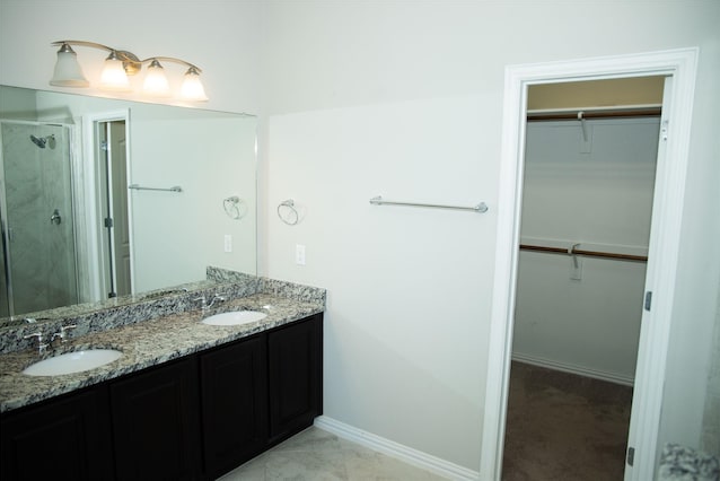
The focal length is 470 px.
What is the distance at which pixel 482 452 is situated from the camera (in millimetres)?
2392

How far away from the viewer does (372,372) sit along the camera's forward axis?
2.73m

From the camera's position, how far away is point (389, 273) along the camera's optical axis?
8.53 ft

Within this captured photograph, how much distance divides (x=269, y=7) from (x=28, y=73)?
1.44 meters

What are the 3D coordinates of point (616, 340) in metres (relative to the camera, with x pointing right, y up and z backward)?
(2.02, -0.78, -3.70)

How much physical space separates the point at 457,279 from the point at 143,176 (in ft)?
5.61

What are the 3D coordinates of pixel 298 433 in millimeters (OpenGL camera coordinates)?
(-377, -1179, -2888)

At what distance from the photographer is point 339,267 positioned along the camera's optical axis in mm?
2787

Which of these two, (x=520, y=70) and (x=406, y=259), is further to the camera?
(x=406, y=259)

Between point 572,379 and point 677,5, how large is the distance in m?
2.88

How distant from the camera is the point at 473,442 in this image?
243cm

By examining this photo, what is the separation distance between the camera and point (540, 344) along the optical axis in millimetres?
4071

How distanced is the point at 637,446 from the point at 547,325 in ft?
6.64

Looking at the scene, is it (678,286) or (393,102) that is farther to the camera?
(393,102)

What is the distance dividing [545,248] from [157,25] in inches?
128

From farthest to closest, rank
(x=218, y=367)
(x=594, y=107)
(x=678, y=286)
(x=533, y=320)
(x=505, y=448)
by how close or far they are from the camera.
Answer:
(x=533, y=320), (x=594, y=107), (x=505, y=448), (x=218, y=367), (x=678, y=286)

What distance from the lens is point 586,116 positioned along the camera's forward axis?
11.8 ft

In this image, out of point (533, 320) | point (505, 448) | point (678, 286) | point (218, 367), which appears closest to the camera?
point (678, 286)

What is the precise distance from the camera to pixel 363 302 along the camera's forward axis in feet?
8.91

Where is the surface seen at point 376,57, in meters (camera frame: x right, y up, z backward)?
(0.09, 0.99, -2.53)

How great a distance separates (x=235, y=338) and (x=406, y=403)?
1020 mm

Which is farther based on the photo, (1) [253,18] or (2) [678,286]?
(1) [253,18]

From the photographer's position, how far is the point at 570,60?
6.58 ft
